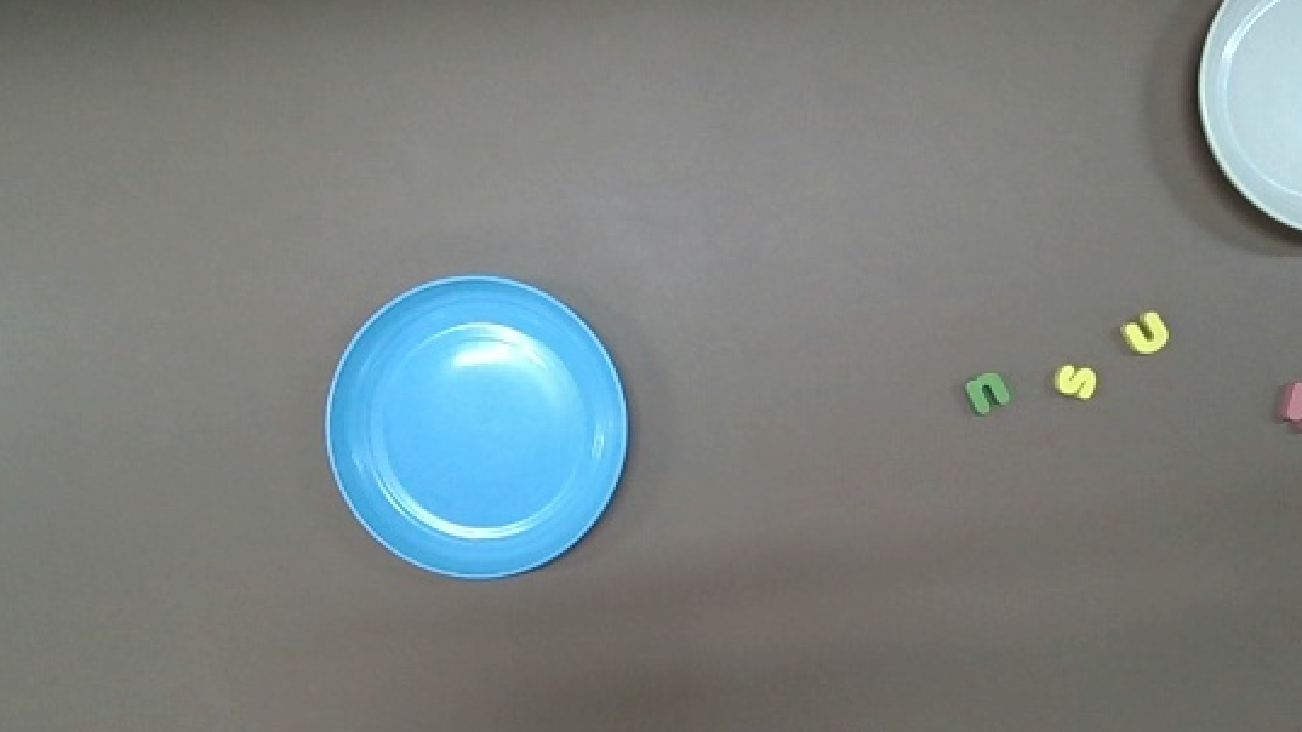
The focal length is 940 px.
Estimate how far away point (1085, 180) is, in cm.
61.2
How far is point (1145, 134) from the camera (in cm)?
60.9
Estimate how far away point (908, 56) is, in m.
0.61
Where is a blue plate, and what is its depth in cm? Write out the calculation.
Location: (478, 405)
Edges: (477, 277), (477, 578)
Size in pixels = 578 - 277 = 301 px
Physical size ≈ 19.8 cm
Depth = focal length · physical size / size in pixels = 940 · 19.8 / 301 = 61.8 cm
